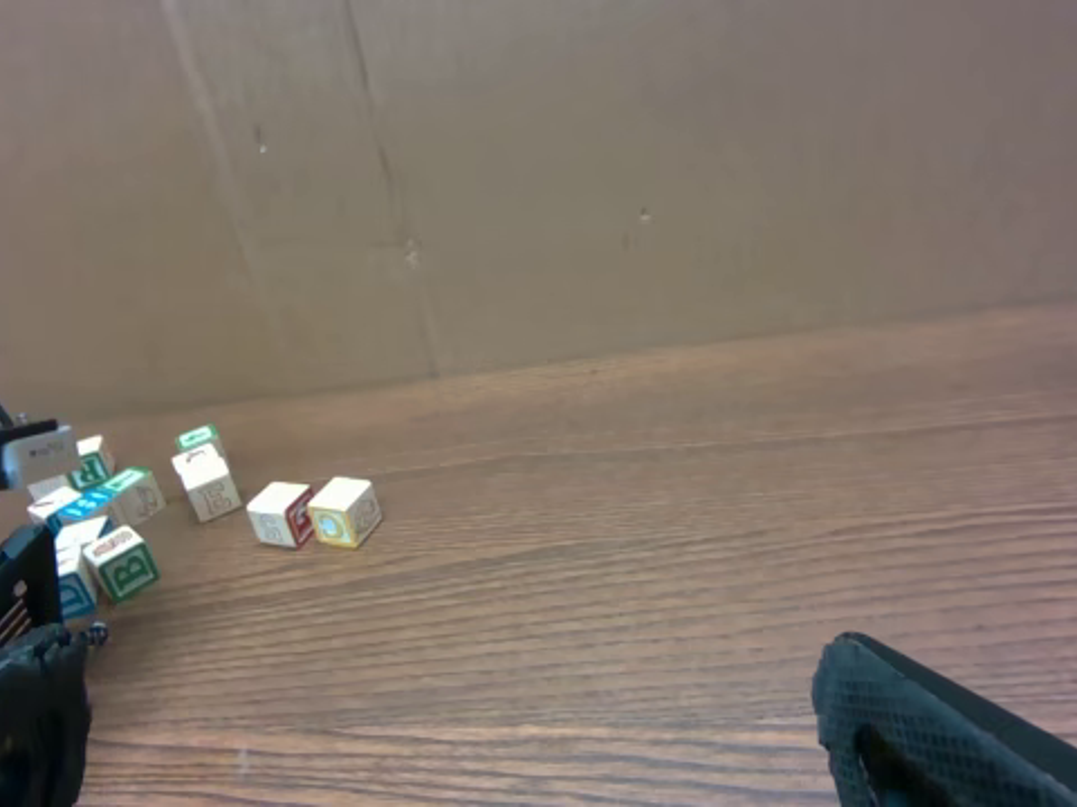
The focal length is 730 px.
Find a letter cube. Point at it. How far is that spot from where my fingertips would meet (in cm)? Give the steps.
Where the fingertips would meet: at (467, 667), depth ≈ 9.5 cm
Letter cube: at (344, 507), depth ≈ 43.2 cm
Ahead = object depth - fingertip depth = 43.2 - 9.5 = 33.7 cm
Right of the fingertips ≈ -7.4 cm
Down from the fingertips ≈ 2.9 cm
Distance = √(ahead² + right² + down²) = √(33.7² + (-7.4)² + 2.9²) = 34.6 cm
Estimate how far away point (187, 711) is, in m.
0.35
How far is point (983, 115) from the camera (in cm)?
49.9
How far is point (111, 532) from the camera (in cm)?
47.1
